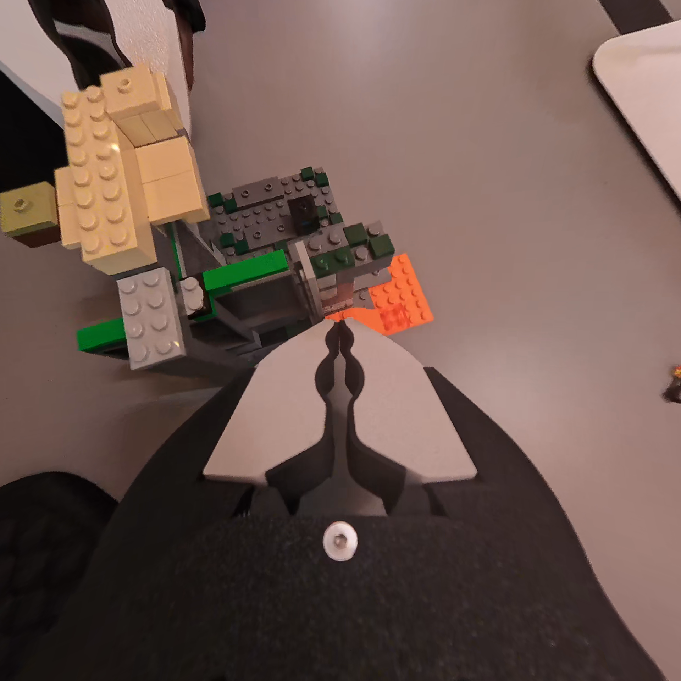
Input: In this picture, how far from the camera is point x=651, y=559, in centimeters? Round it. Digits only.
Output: 15
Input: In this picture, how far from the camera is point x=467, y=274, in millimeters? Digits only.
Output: 187
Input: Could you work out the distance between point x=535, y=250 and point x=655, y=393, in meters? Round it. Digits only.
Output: 0.11
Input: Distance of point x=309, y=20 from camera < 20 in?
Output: Yes.
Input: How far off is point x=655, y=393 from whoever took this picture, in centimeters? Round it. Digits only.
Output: 17
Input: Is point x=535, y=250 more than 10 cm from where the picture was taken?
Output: Yes.
